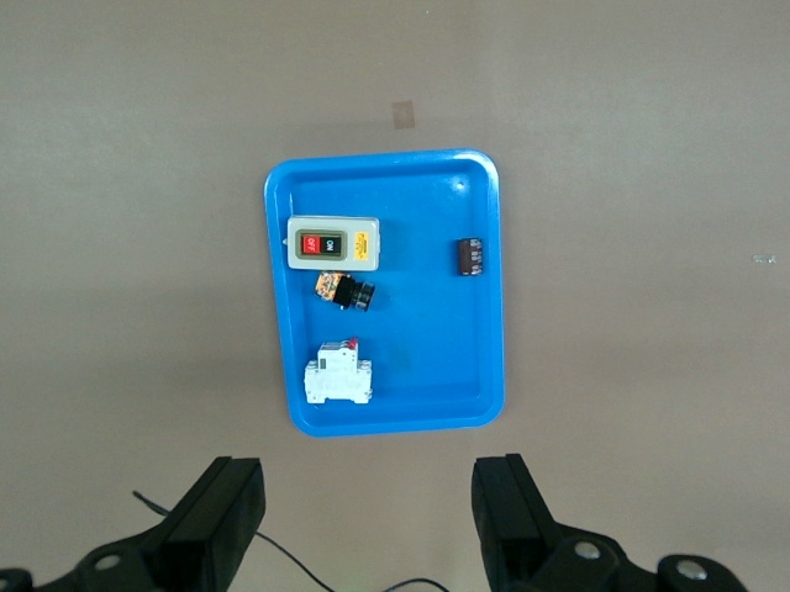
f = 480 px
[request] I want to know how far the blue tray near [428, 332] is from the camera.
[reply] 60.0 cm
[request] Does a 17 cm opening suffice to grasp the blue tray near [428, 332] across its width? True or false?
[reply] false
